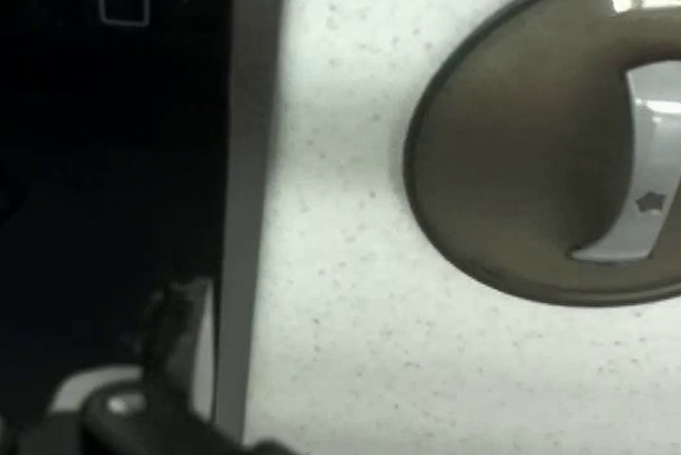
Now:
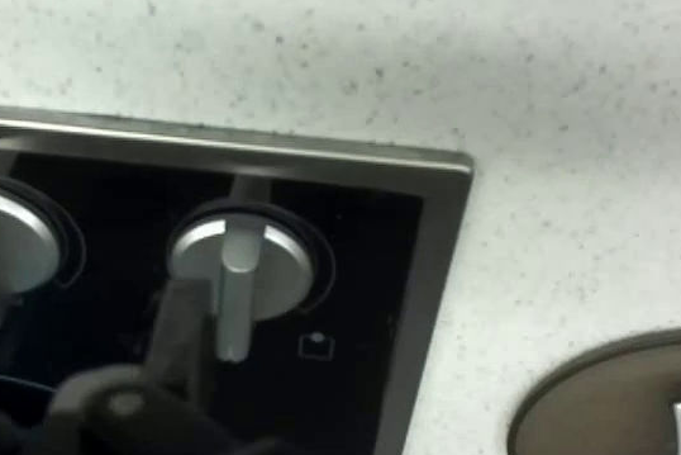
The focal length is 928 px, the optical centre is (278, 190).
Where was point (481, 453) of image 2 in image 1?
[373, 196]
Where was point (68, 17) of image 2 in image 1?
out of view
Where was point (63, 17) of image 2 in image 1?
out of view
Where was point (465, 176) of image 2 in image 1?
out of view
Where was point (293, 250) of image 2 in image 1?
out of view
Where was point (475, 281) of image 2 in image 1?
out of view
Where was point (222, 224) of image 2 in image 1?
out of view
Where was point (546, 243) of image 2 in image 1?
out of view
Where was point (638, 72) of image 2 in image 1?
out of view
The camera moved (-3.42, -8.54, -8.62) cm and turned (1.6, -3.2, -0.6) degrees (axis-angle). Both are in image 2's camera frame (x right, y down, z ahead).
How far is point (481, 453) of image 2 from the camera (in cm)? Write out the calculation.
Same point in image 1: (373, 196)
Lens distortion: small
Corrected for the turn = (373, 196) rotated by (-1.6, 3.2, 0.6) degrees = (426, 223)
Parallax in y = 223 - 453 = -230 px
Pixels from centre = 223 - 190 = 33 px
Depth = (focal length × move down - pixels from centre × move ahead) / parallax = (928 × (-8.54) - 33 × (-8.62)) / (-230) = (-7925.12 - (-284.46)) / (-230) = -7640.66 / (-230) = 33.2 cm
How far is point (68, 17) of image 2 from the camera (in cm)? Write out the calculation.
Same point in image 1: out of view, so can't triangulate
Depth by eye ≈ 22.4 cm
